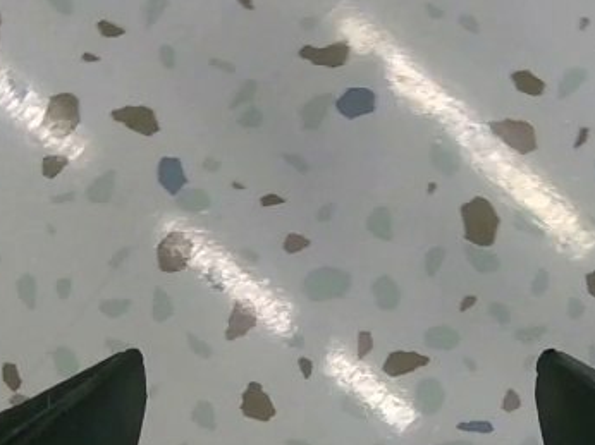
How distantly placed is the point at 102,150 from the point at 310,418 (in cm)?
14.7

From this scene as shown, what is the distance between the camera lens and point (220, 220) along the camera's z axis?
0.29 meters

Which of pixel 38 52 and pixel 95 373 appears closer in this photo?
pixel 95 373

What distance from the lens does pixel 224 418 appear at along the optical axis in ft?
1.00

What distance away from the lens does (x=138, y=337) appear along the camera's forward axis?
0.30 metres

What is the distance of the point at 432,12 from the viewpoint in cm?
26.7

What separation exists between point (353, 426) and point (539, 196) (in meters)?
0.13

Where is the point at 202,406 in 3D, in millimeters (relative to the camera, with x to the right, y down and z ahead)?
(-43, 84, 306)

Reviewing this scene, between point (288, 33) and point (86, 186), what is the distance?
0.341 feet

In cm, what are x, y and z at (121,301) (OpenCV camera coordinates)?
(-7.6, 3.5, 29.9)

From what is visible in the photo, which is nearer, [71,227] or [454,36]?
[454,36]

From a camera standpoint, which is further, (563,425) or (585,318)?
(585,318)

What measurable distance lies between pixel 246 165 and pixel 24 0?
106mm

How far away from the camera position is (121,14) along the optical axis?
0.28 metres

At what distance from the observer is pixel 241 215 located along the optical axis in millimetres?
288

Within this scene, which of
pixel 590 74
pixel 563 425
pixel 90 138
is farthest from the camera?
pixel 90 138

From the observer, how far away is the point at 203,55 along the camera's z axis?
0.907 feet

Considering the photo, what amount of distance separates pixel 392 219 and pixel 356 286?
0.03 metres

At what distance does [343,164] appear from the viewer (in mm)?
280

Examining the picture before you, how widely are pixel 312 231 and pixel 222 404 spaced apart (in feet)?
0.30

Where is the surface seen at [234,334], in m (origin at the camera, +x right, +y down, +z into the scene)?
(-0.027, 0.049, 0.298)

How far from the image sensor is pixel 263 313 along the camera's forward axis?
0.29 meters

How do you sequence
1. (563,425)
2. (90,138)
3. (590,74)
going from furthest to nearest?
(90,138), (590,74), (563,425)
